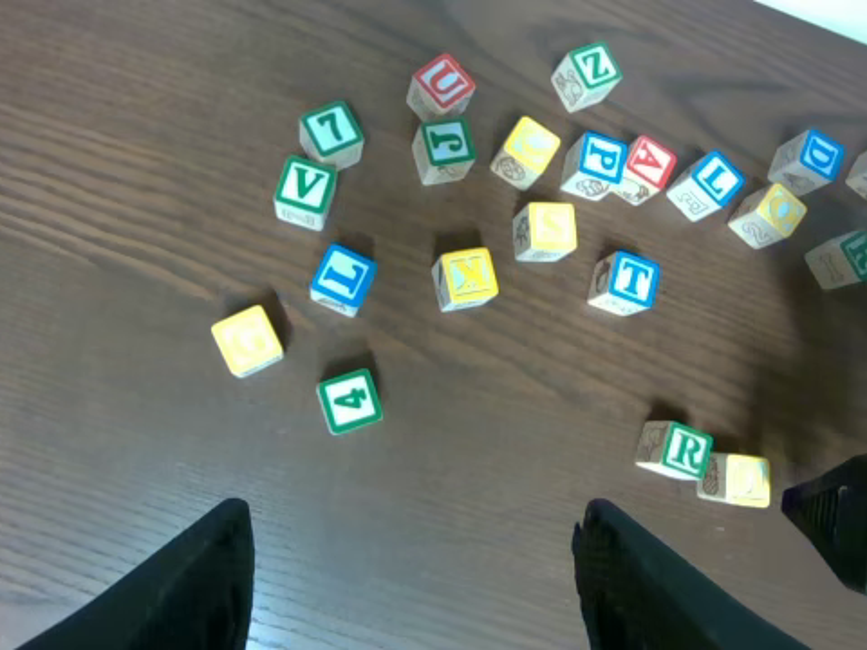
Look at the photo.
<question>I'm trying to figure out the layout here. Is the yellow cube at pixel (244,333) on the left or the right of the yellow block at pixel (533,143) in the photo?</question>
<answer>Left</answer>
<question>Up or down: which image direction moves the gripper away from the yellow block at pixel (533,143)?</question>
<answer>Down</answer>
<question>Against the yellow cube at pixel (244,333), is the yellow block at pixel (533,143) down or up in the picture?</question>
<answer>Up</answer>
